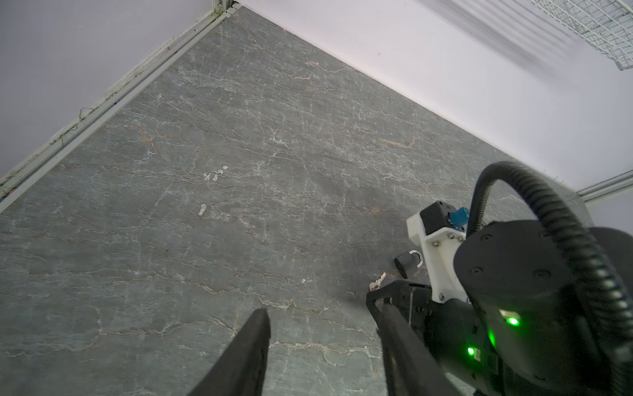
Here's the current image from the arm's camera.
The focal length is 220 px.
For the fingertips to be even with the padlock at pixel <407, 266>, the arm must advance eight inches.
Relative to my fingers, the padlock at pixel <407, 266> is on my right.
